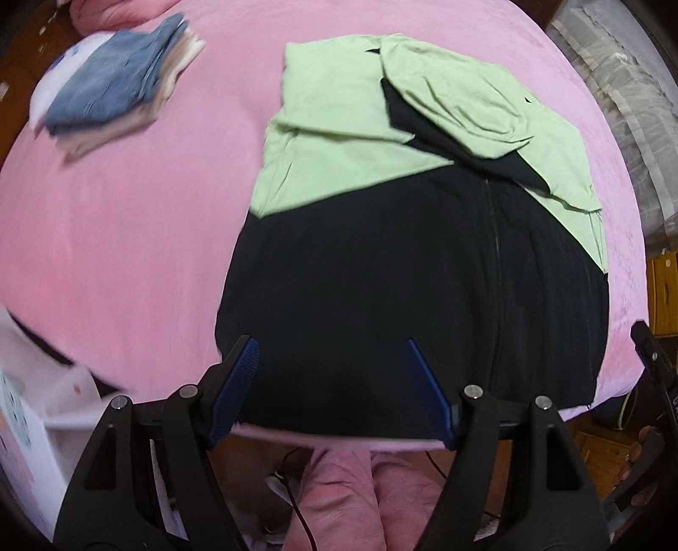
> please estimate depth for pixel column 328, row 205
Maybe 284 mm.
> What depth would a depth sensor at the camera report for the large hooded jacket at column 381, row 276?
It's 270 mm away.
> Camera distance of the zip at column 496, row 244?
Estimated at 275 mm.
> Let me know whether pixel column 357, row 99 is farther from the camera than 440 mm. Return a boolean.
False
> What's the camera's distance to pixel column 536, row 182?
283 mm, roughly.
